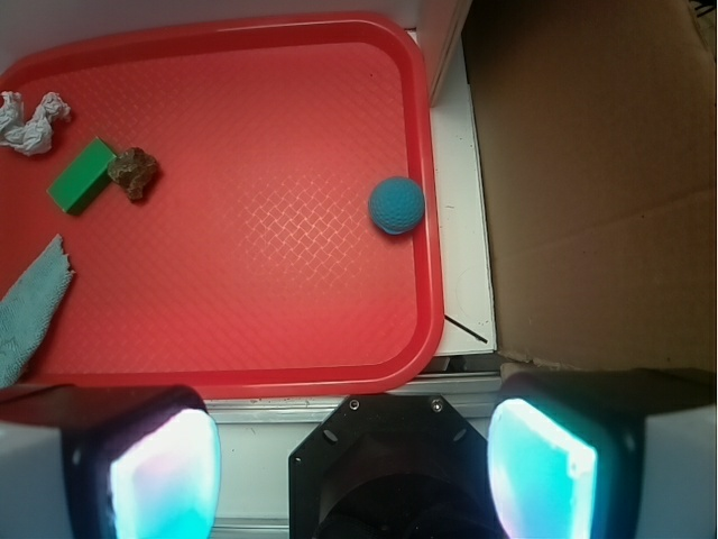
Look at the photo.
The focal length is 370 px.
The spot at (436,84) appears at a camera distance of 11 in.
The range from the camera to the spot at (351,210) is 11 in.
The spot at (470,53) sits 11 in from the camera.
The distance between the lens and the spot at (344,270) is 11 in.
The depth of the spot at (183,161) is 12 in.
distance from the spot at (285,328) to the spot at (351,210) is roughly 4 in
